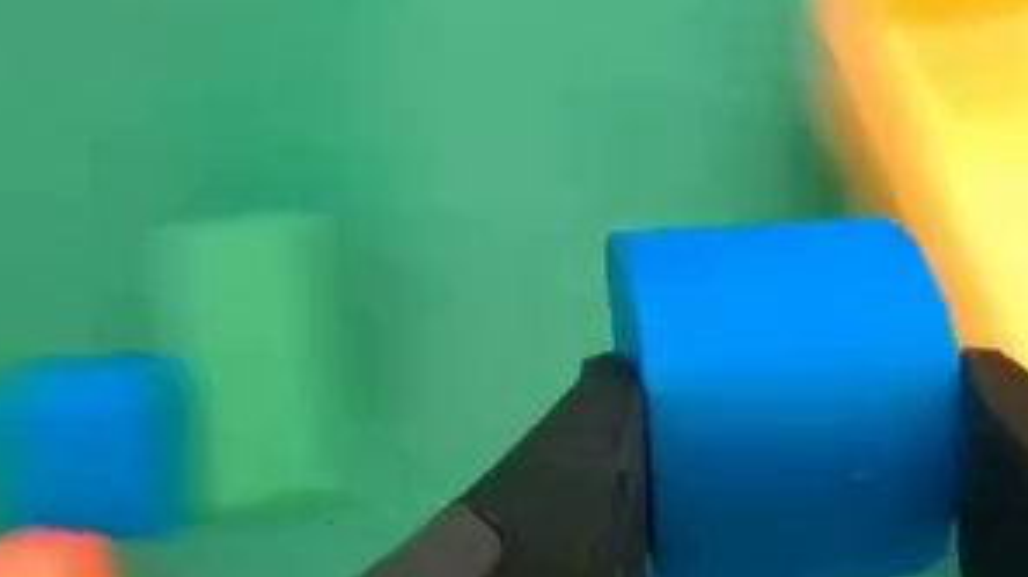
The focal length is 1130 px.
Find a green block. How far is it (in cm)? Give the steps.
Location: (244, 286)
Edges: (193, 368), (345, 352)
Size in pixels = √((345 − 193)² + (368 − 352)²) = 153 px
Physical size ≈ 3.1 cm
Distance = focal length × physical size / size in pixels = 1130 × 3.1 / 153 = 22.9 cm
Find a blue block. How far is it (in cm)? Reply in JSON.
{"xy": [779, 321], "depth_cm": 9.9}
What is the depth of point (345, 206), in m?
0.27
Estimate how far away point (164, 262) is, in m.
0.25
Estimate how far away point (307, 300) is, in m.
0.25
